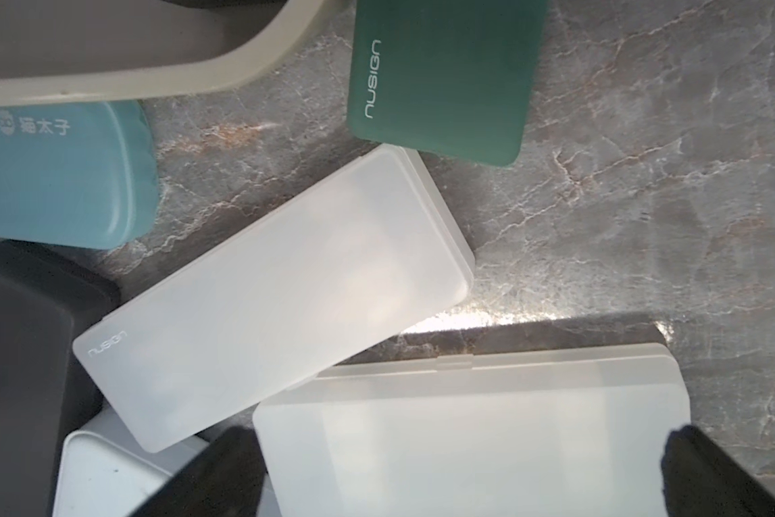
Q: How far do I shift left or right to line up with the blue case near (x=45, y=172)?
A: Estimate: 18.9 cm left.
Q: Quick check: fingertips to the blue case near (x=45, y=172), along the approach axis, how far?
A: The blue case near (x=45, y=172) is 12.6 cm ahead.
